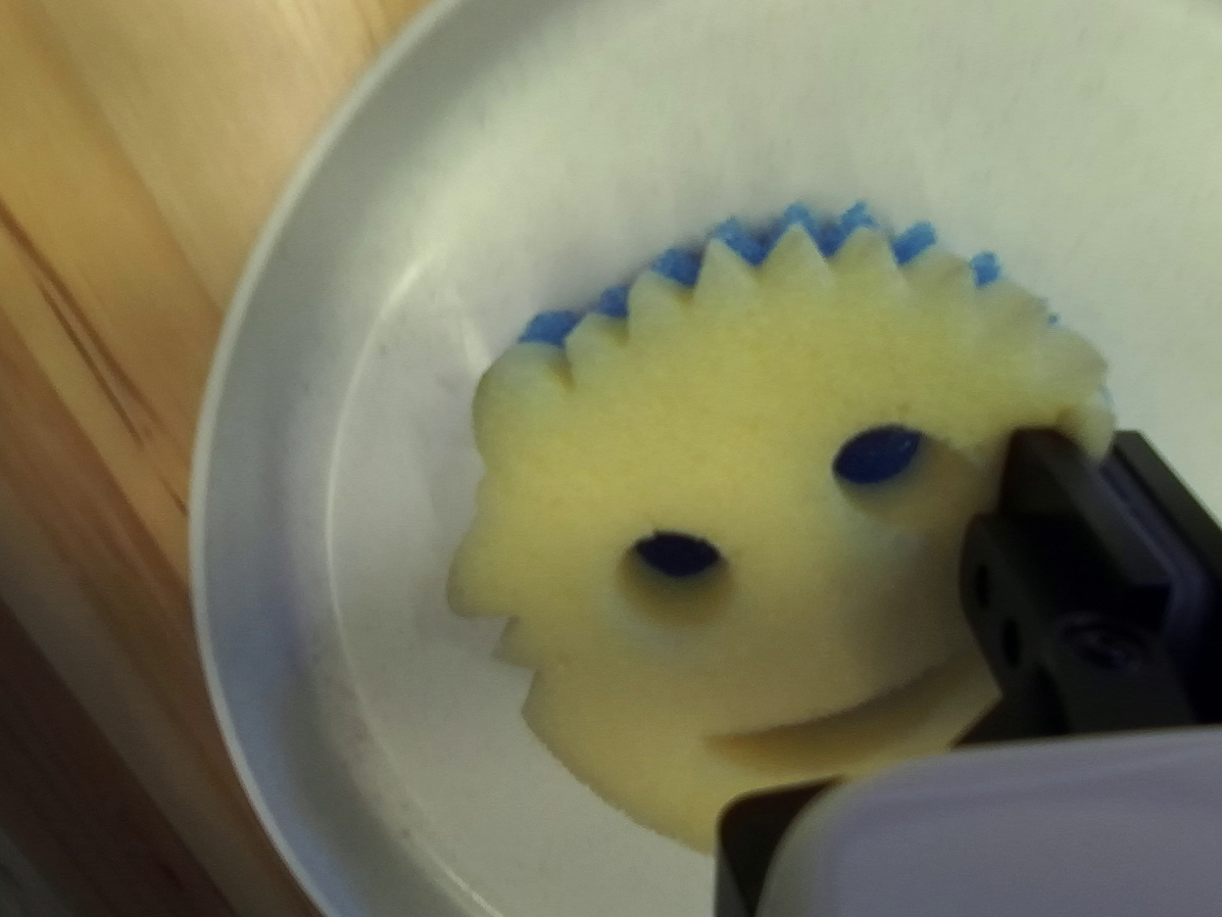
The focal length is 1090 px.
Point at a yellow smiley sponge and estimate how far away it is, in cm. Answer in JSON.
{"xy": [772, 600], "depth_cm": 16.4}
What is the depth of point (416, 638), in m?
0.213
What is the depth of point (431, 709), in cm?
21.9
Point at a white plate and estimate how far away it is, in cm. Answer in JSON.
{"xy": [271, 478], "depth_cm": 19.1}
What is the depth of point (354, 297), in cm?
18.4
